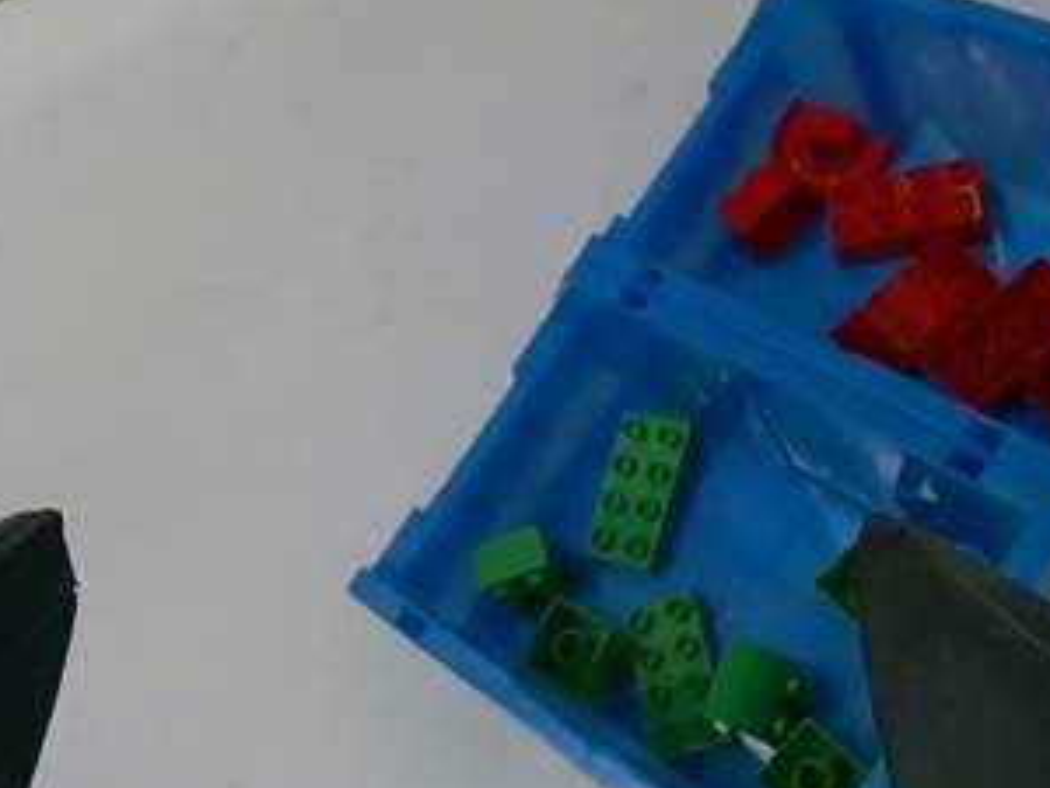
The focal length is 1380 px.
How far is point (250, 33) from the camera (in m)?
0.827
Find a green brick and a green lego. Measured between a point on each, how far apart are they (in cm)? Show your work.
Green brick: at (575, 653), depth ≈ 55.7 cm
Green lego: at (656, 443), depth ≈ 58.0 cm
Gap in the image plane ≈ 9.1 cm
Depth gap = 58.0 - 55.7 = 2.3 cm
Total distance = √(gap in the image plane² + depth gap²) = √(9.1² + 2.3²) = 9.4 cm
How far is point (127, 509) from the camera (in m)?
0.709
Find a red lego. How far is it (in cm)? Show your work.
Pixel: (887, 215)
Edge pixels: (831, 223), (982, 196)
Size in pixels = √((982 - 831)² + (223 - 196)²) = 153 px
Actual size ≈ 6.2 cm
Depth = focal length × actual size / size in pixels = 1380 × 6.2 / 153 = 55.9 cm
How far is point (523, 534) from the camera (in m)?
0.570
